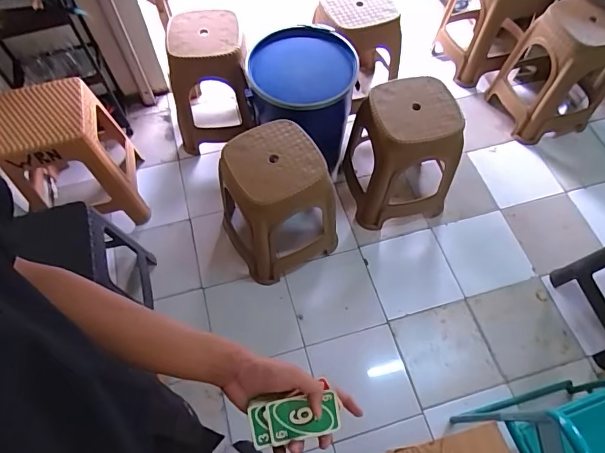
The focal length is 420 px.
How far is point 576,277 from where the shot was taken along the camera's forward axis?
56.45 inches

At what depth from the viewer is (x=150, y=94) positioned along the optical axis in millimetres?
1875

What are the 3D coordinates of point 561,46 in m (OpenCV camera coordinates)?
(0.960, -0.669, 1.562)

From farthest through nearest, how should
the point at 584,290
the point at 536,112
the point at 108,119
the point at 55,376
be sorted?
the point at 536,112 → the point at 108,119 → the point at 584,290 → the point at 55,376

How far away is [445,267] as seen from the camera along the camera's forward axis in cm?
154.9

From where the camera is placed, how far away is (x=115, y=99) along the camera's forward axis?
1.767m

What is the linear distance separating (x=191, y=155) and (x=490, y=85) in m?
1.403

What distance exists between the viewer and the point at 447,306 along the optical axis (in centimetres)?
147.8

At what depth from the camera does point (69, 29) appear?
152.2cm

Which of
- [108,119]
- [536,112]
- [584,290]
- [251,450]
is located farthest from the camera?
[536,112]

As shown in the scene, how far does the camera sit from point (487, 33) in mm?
1900

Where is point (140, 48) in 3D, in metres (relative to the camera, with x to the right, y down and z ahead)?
(-0.671, -0.739, 1.750)

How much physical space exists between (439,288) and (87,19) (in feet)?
5.176

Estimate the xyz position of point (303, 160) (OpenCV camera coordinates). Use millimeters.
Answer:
(3, -193, 1224)

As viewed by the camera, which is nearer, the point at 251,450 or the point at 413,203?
the point at 251,450

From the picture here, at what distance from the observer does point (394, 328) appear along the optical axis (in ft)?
4.752

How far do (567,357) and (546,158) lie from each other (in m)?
0.888

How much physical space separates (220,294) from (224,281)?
0.153 feet

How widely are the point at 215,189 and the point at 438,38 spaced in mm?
1381

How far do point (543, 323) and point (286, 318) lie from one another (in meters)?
0.891

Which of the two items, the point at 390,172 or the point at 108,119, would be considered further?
the point at 108,119

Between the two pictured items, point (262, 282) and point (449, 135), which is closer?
point (449, 135)

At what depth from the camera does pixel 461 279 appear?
1.576 m
